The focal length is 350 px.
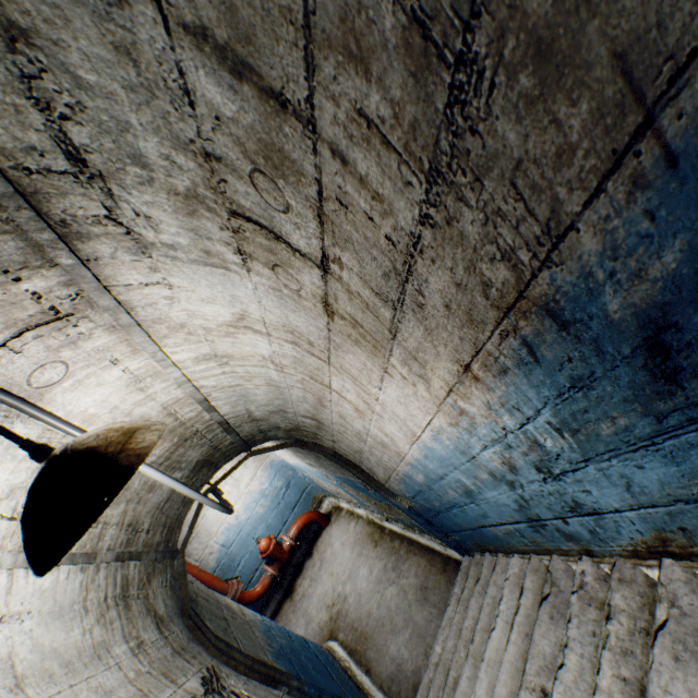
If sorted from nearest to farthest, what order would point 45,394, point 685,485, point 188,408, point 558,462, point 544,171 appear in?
point 544,171 < point 685,485 < point 45,394 < point 558,462 < point 188,408

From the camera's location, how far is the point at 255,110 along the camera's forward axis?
0.74 m

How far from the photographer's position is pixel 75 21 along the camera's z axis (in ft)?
2.02

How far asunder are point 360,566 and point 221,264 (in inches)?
210

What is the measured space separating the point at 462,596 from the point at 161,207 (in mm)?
4102

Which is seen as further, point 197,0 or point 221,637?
point 221,637

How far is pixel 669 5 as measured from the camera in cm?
40

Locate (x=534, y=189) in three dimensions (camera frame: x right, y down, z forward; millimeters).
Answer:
(336, -289, 630)

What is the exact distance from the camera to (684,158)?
1.64 ft

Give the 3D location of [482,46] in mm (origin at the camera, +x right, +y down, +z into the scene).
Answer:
(197, -446, 515)

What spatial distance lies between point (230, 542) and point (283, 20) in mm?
6610

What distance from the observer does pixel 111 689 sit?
5.11 feet

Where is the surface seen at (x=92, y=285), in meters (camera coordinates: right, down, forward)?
(-0.76, -0.19, 1.04)

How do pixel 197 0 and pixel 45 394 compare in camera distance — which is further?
pixel 45 394

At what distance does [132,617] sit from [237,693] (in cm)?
96

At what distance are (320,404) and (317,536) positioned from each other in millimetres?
5141

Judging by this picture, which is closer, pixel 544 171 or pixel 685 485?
pixel 544 171

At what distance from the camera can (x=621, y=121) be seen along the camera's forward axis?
1.65ft

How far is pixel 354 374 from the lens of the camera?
5.47ft

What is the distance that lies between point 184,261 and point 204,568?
236 inches

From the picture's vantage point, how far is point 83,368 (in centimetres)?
124

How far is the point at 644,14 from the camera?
418 mm

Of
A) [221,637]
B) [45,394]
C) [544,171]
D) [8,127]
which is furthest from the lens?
[221,637]
